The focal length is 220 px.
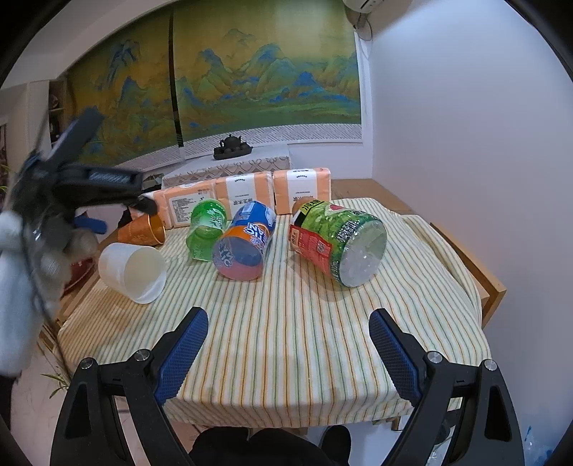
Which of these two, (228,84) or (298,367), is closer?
(298,367)

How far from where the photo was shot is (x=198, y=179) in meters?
1.066

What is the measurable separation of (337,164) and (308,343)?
5.806ft

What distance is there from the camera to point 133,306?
243 millimetres

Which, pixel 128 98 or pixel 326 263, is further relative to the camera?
pixel 128 98

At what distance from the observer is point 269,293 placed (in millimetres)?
259

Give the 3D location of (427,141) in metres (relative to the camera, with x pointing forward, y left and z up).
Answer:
(0.890, -0.735, 0.558)

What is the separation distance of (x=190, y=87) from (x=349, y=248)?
6.242 ft

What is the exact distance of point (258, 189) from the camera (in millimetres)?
422

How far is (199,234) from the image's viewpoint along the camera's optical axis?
0.295 meters

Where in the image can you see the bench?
[485, 294]

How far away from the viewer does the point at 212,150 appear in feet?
5.365

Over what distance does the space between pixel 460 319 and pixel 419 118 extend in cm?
119.5

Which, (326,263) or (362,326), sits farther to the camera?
(326,263)

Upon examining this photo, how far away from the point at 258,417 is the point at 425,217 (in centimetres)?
124.3

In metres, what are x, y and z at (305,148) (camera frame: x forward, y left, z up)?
(1.656, -0.149, 0.800)

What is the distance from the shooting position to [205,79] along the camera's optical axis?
4.242 feet

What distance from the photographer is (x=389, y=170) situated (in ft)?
4.635
